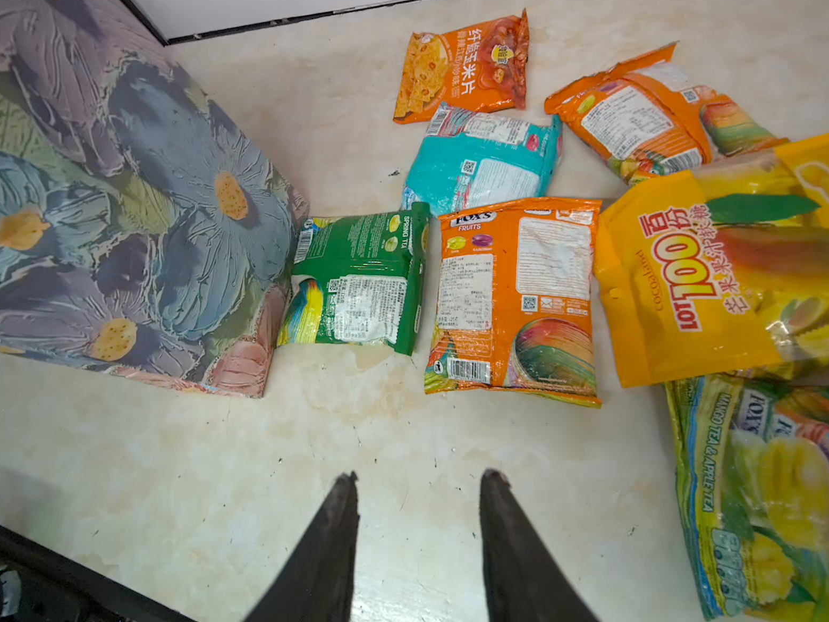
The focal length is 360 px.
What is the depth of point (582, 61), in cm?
39.6
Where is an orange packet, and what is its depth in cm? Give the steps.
Position in the image: (464, 67)
Edges: (402, 74), (527, 58)
Size in pixels = sqrt((527 - 402)^2 + (74 - 58)^2) = 126 px
Actual size: about 14.8 cm
Depth = focal length * actual size / size in pixels = 360 * 14.8 / 126 = 42.3 cm
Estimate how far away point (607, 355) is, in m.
0.28
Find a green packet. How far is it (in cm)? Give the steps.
Position in the image: (357, 270)
Edges: (347, 343), (359, 216)
Size in pixels = sqrt((359 - 347)^2 + (343 - 216)^2) = 128 px
Actual size: about 12.0 cm
Depth = focal length * actual size / size in pixels = 360 * 12.0 / 128 = 33.8 cm
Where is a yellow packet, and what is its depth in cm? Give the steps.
Position in the image: (765, 261)
Edges: (743, 157), (795, 376)
Size in pixels = sqrt((795 - 743)^2 + (376 - 157)^2) = 225 px
Actual size: about 13.5 cm
Depth = focal length * actual size / size in pixels = 360 * 13.5 / 225 = 21.6 cm
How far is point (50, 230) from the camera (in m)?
0.17
